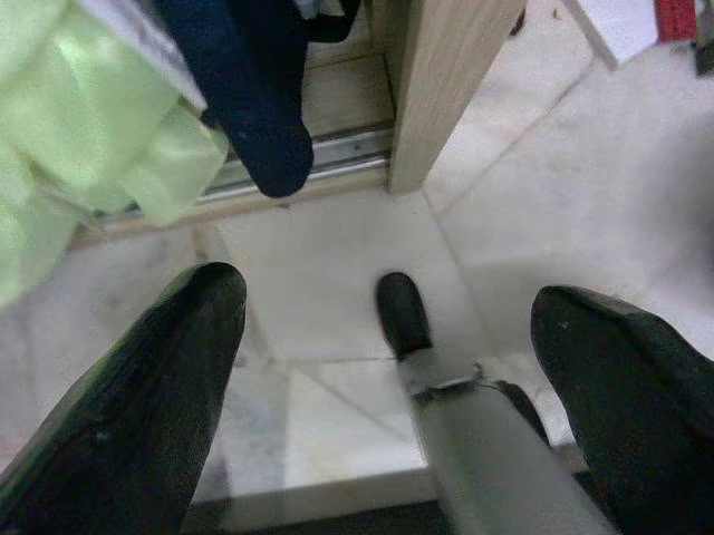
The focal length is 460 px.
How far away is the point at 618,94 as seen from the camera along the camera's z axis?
0.646m

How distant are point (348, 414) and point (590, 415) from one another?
2.070ft

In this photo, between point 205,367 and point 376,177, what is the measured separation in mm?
591

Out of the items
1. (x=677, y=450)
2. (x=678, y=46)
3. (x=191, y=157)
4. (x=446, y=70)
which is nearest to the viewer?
(x=677, y=450)

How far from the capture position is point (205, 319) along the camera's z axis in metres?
0.079

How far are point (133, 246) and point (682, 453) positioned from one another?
2.478 feet

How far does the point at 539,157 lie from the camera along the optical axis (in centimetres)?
65.9

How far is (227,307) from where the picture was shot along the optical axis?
91 mm

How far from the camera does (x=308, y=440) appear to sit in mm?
683

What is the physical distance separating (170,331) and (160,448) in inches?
0.67

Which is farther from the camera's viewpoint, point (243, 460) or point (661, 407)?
point (243, 460)

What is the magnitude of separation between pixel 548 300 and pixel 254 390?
64.8 cm

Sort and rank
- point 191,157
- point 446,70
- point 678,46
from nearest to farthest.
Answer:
point 446,70 < point 191,157 < point 678,46

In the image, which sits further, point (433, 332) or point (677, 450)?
point (433, 332)

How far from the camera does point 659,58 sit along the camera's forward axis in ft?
2.096

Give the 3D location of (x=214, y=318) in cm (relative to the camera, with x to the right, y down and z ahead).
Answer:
(-2.7, 0.9, 8.3)

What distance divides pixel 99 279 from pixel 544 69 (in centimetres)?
74.1

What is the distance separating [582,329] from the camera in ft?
0.279

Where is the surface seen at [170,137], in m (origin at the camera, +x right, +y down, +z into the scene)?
(-0.147, -0.100, 0.348)

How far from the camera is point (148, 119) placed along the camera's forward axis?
0.312m

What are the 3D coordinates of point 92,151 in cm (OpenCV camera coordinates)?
(-17.9, -7.8, 30.0)

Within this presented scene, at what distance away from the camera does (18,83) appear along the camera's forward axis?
0.239 meters

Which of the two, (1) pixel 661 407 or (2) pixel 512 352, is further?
(2) pixel 512 352
